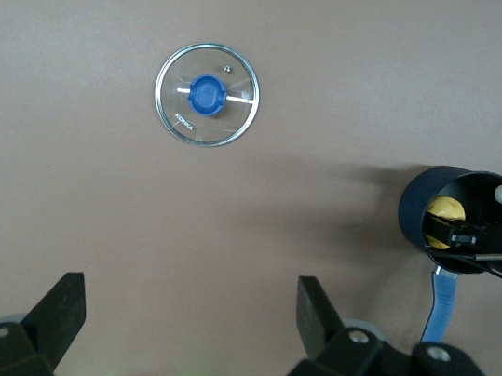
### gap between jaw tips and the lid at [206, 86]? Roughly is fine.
42 cm

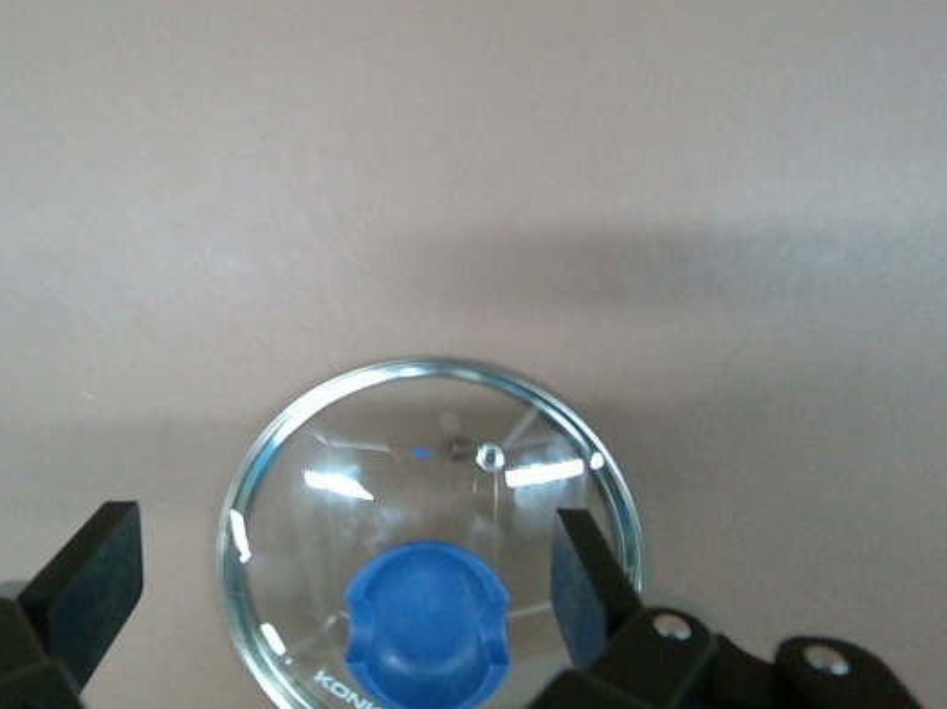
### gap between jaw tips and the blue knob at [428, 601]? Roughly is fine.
8 cm

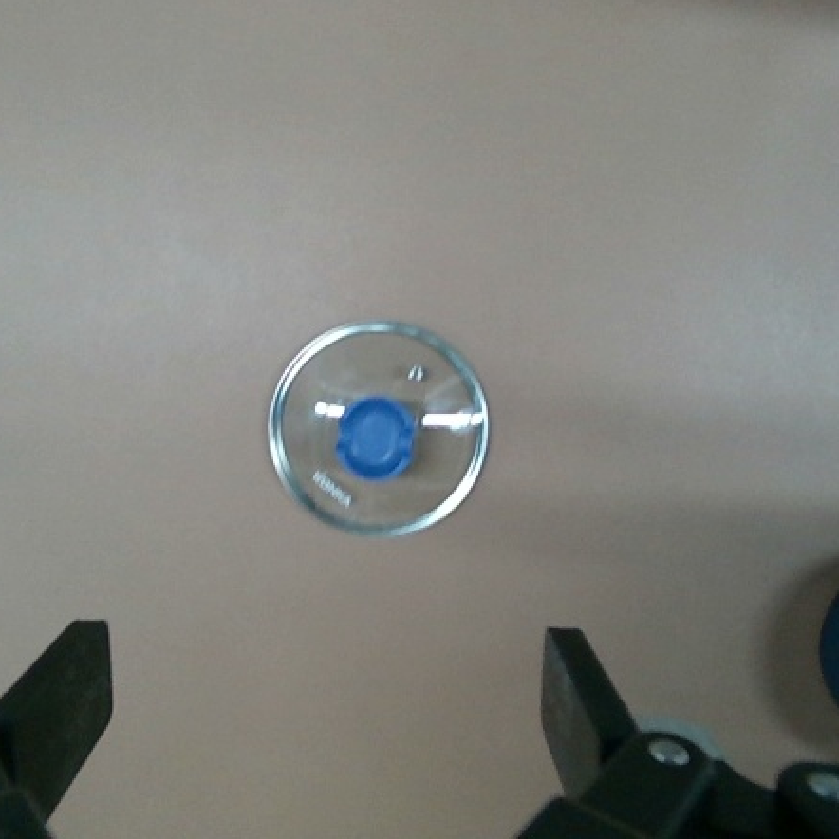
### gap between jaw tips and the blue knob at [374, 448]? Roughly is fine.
37 cm

